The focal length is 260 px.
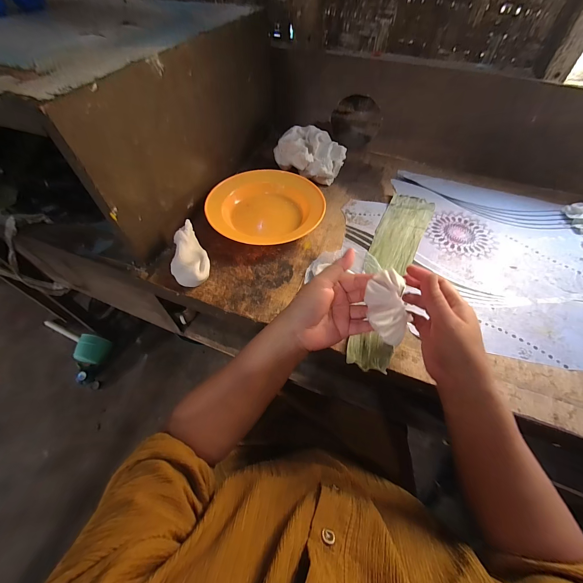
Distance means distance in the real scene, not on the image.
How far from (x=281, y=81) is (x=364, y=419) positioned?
0.823m

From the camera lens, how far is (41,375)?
40.41 inches

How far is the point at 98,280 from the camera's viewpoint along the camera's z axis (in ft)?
2.175

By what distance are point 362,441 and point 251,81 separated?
0.804 m

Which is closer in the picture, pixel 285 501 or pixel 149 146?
pixel 285 501

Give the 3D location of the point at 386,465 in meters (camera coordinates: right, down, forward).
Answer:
(0.198, 0.361, 0.548)

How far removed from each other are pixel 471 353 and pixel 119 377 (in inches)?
48.11

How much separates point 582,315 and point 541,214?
0.814 feet

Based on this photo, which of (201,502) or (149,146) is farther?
(149,146)

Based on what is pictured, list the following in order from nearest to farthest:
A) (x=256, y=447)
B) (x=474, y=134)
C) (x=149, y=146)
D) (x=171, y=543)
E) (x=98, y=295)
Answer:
(x=171, y=543)
(x=149, y=146)
(x=256, y=447)
(x=474, y=134)
(x=98, y=295)

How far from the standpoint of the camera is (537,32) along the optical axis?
1.787ft

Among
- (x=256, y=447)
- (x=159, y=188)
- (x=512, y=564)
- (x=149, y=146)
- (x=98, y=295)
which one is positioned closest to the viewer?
(x=512, y=564)

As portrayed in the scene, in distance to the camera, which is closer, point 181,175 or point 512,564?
point 512,564

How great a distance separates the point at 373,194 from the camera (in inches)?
22.40

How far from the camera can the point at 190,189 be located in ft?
1.585

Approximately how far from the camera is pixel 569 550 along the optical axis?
23.6 centimetres

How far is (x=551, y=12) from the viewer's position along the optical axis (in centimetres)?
52.0

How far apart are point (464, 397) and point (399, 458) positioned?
1.250 ft

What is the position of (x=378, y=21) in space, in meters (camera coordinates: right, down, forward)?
(0.209, -0.649, 0.636)

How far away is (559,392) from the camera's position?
334mm

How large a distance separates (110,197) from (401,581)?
0.480 meters

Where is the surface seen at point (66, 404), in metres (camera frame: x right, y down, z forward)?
(-0.851, 0.428, 1.003)

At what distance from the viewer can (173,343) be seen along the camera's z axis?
3.647 ft
